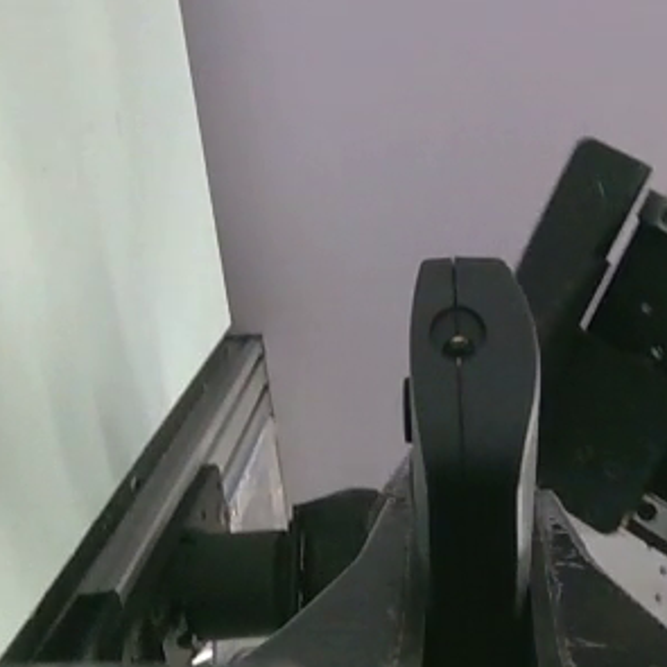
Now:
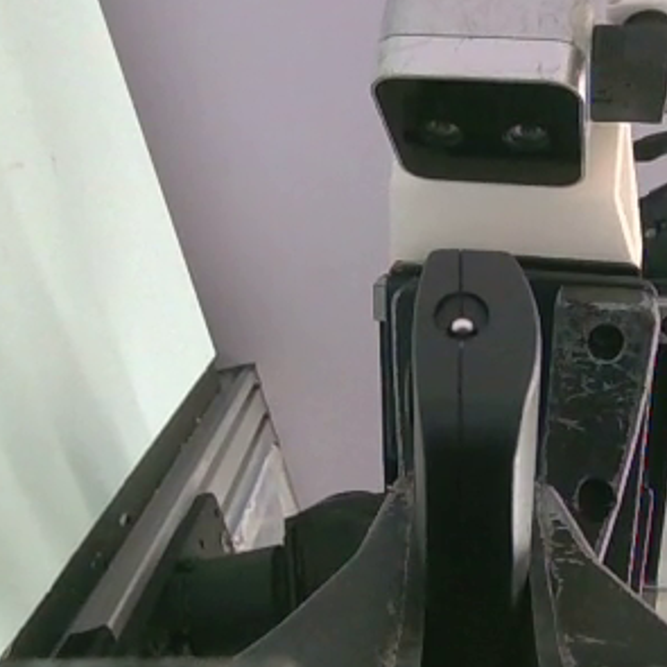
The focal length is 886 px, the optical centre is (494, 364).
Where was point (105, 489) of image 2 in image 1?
[127, 457]
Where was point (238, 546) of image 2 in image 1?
[232, 516]
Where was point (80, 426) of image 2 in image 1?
[113, 391]
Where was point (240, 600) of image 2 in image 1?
[242, 580]
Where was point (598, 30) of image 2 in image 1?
moved
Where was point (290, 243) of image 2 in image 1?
[317, 224]
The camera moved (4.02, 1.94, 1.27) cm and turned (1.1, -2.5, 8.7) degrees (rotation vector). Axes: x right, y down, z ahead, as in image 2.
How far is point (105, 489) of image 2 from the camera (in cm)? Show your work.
Same point in image 1: (127, 457)
Lens distortion: small
Without the rotation = (127, 457) rotated by (-1.1, 2.5, -8.7) degrees = (190, 523)
Disparity in x = 190 - 105 = 85 px
Pixels from centre = 190 - 494 = -304 px
Depth = (focal length · move right - pixels from centre · move ahead) / disparity = (886 · 4.02 - (-304) · 1.27) / 85 = (3561.72 - (-386.08)) / 85 = 3947.8 / 85 = 46.4 cm
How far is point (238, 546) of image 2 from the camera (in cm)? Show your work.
Same point in image 1: (232, 516)
Lens distortion: small
Without the rotation = (232, 516) rotated by (-1.1, 2.5, -8.7) degrees = (299, 566)
Disparity in x = 299 - 238 = 61 px
Pixels from centre = 299 - 494 = -195 px
Depth = (focal length · move right - pixels from centre · move ahead) / disparity = (886 · 4.02 - (-195) · 1.27) / 61 = (3561.72 - (-247.65)) / 61 = 3809.37 / 61 = 62.4 cm
